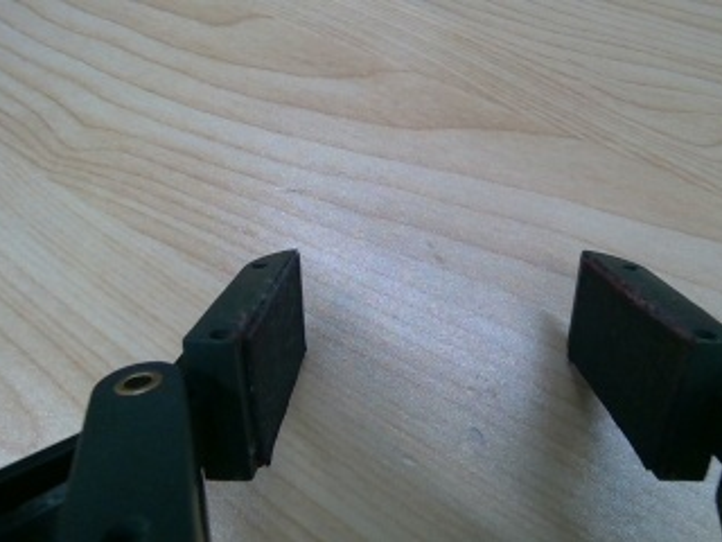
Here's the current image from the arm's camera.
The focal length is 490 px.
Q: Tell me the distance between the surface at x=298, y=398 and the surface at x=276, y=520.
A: About 23 mm.
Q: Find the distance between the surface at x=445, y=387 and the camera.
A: About 100 mm.
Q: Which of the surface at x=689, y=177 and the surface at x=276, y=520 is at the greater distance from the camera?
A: The surface at x=689, y=177.
